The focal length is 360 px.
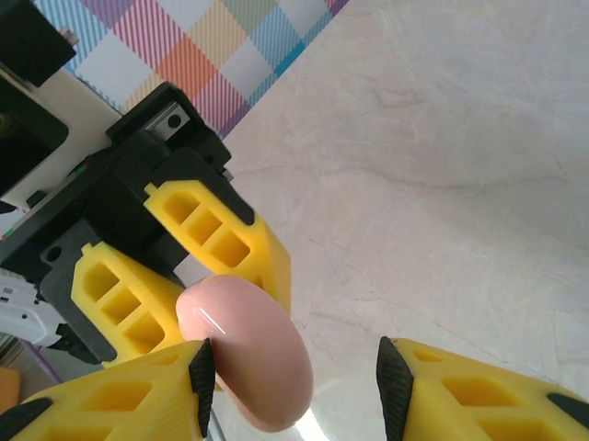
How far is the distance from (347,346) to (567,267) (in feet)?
0.694

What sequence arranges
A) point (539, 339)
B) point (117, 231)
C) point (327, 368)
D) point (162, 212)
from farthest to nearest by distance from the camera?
1. point (327, 368)
2. point (539, 339)
3. point (117, 231)
4. point (162, 212)

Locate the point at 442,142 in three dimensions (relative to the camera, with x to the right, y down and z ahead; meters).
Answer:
(0.183, -0.095, 0.433)

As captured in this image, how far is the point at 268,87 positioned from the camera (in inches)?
30.68

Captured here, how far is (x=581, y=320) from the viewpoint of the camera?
0.930ft

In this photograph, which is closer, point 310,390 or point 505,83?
point 310,390

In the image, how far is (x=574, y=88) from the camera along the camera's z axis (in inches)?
14.78

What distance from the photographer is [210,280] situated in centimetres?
10.3

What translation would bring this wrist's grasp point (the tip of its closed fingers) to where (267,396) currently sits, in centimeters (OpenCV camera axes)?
(-0.7, 1.0, 0.0)

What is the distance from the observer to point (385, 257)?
403 millimetres

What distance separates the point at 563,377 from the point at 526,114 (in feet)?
0.878

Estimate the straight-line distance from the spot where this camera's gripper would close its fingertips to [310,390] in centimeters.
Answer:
1.6

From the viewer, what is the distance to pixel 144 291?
11.7cm

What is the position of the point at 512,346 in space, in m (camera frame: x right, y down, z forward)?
(0.186, 0.105, 0.300)

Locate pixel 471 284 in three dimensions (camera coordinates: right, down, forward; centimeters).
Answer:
(17.2, 5.9, 34.0)

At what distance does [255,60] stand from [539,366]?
0.687 meters

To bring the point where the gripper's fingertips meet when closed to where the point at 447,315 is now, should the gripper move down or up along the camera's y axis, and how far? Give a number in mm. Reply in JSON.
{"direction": "down", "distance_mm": 53}

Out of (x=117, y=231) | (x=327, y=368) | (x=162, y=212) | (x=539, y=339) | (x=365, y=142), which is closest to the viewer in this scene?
(x=162, y=212)

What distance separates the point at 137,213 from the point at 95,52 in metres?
0.576

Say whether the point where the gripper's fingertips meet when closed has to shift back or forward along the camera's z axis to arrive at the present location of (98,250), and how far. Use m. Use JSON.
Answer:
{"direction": "forward", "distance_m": 0.028}

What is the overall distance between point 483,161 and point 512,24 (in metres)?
0.212

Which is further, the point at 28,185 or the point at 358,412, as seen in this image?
the point at 358,412

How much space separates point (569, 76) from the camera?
1.262ft

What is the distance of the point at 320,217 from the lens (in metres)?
0.482

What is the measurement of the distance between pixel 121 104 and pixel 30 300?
1.255 ft

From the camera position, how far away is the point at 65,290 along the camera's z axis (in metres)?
0.119

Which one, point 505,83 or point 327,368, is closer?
point 327,368
